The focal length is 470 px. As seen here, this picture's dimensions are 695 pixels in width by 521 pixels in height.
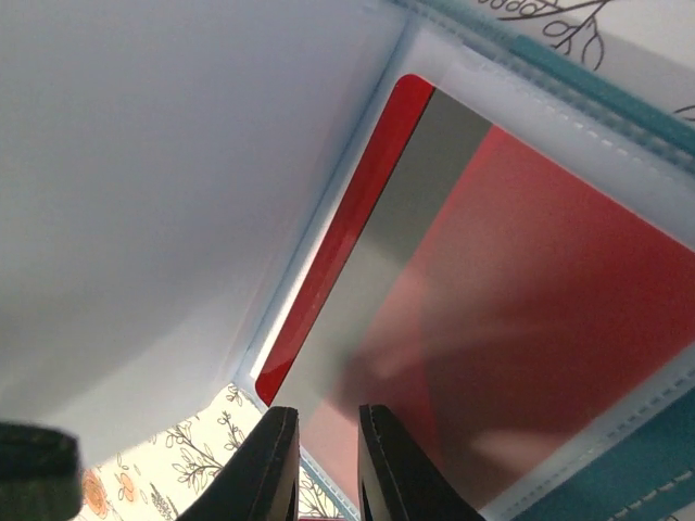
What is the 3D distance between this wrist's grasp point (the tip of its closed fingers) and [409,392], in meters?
0.02

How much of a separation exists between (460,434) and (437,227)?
0.04 meters

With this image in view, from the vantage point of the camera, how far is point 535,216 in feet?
0.25

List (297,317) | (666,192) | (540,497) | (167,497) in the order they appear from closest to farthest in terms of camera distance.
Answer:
(666,192) < (540,497) < (297,317) < (167,497)

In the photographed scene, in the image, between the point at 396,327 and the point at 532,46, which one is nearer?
the point at 532,46

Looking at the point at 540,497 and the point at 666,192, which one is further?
the point at 540,497

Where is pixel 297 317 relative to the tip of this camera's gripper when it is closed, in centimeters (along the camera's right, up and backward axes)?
(-1.0, 2.1, -1.6)

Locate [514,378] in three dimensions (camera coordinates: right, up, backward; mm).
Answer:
(29, -21, -84)

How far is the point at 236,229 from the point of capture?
0.286 feet

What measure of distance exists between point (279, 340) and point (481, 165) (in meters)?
0.07

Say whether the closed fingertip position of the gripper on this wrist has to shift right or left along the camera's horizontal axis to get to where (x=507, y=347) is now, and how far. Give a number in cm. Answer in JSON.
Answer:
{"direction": "right", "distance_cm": 3.1}

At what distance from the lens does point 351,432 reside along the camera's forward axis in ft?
0.36

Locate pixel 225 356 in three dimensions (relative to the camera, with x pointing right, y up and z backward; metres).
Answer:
(-0.032, -0.025, -0.118)

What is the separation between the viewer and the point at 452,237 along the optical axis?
0.278ft

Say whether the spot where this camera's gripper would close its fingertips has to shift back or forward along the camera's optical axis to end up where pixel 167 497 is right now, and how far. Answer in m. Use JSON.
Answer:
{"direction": "forward", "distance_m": 0.074}

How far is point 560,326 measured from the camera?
0.08 meters

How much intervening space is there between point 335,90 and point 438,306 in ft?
0.14

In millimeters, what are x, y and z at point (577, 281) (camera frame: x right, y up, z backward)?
(36, -3, -75)

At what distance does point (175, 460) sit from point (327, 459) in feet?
0.24

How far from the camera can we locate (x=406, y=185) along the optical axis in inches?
3.45

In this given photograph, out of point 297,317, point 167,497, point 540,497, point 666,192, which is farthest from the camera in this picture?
point 167,497

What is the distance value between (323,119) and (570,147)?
0.133 ft

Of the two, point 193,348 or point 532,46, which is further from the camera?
point 193,348

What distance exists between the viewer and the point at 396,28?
81 millimetres

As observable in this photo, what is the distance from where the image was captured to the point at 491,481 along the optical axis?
9.1 cm

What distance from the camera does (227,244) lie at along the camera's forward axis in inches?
3.50
